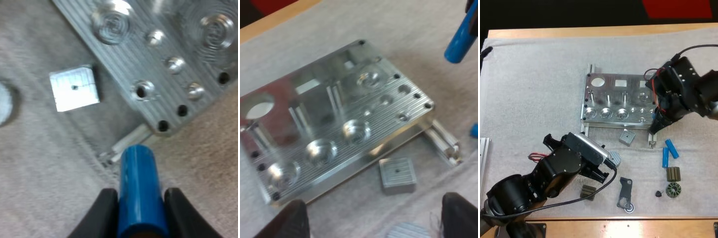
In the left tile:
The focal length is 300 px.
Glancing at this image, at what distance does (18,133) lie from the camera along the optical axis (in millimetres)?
328

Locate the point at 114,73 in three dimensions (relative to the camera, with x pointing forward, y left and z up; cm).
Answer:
(27.2, 0.4, 4.1)

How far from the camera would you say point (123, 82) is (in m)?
0.271

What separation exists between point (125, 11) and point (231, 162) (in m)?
0.193

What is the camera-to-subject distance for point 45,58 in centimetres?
32.9

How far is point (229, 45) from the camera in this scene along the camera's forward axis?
0.271 m

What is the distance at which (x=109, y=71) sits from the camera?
0.891 ft

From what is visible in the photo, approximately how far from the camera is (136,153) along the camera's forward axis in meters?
0.134

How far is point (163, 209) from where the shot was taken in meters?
0.099

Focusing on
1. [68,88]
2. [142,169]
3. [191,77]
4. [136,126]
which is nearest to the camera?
[142,169]

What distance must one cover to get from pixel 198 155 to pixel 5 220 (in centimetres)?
22.2

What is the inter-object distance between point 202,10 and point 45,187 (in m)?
0.237

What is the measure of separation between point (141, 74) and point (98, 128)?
87 millimetres

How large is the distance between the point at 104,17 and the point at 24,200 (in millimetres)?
208

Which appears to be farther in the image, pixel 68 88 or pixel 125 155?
pixel 68 88

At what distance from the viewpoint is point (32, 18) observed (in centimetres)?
32.9

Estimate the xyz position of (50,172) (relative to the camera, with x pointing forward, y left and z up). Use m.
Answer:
(0.329, 0.074, -0.058)

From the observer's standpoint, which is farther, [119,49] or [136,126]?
[136,126]

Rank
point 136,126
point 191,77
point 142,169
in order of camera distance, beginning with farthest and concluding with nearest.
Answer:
point 136,126 > point 191,77 > point 142,169

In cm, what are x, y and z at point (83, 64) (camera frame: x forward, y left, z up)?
(32.8, 3.8, 5.9)

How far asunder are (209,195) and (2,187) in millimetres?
224

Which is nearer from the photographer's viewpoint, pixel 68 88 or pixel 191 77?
pixel 191 77

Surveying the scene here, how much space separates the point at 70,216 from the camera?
0.329 m
